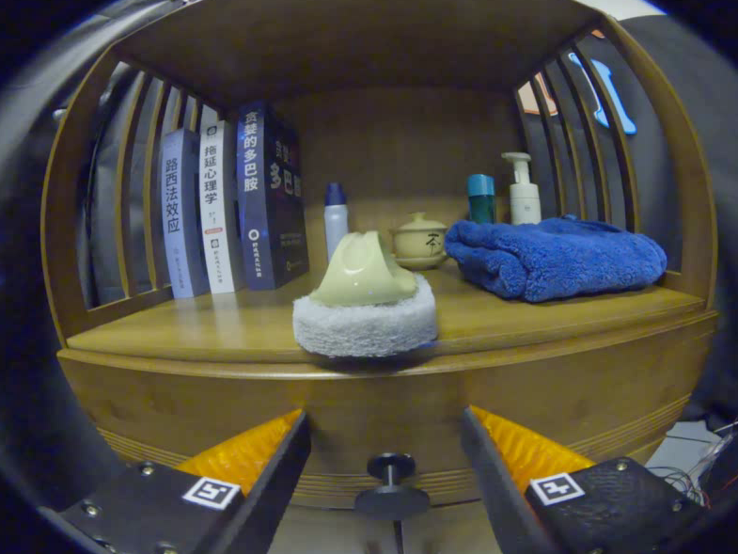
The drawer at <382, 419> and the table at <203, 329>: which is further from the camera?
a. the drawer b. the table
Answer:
b.
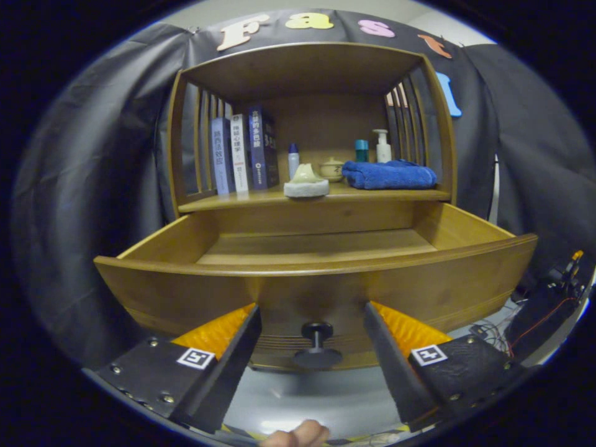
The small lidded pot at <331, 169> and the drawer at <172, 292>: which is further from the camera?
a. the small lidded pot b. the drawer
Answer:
a.
